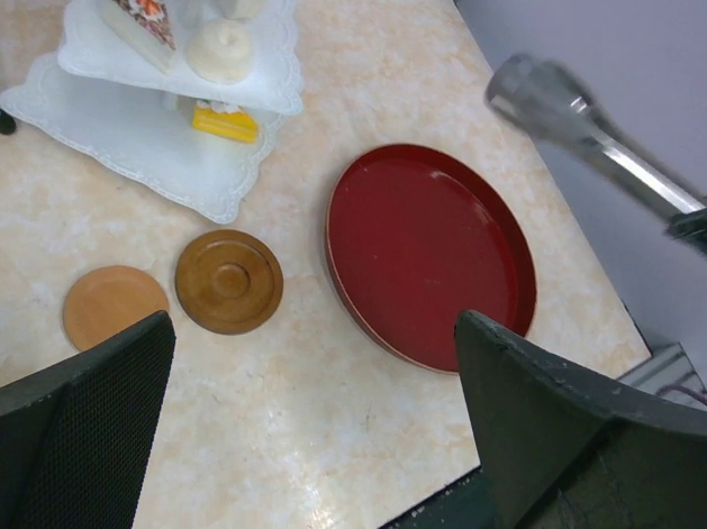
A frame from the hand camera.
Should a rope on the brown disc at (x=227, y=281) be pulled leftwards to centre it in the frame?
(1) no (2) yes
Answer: 1
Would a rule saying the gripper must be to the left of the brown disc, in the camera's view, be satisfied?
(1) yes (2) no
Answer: 2
